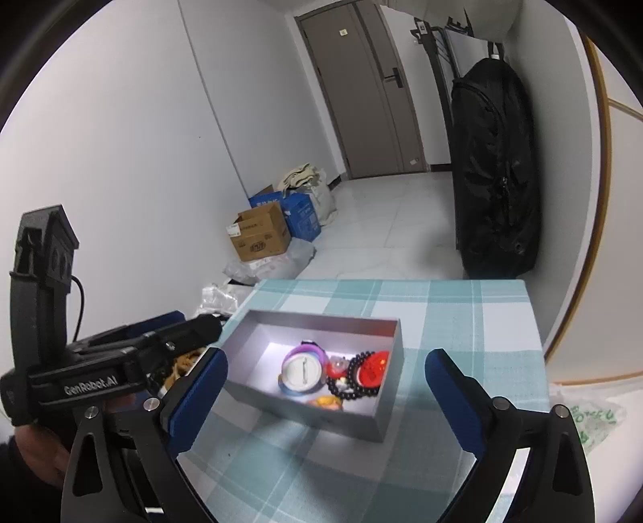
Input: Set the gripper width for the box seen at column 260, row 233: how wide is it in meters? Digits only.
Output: 0.295
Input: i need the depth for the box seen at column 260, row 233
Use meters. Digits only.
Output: 1.176
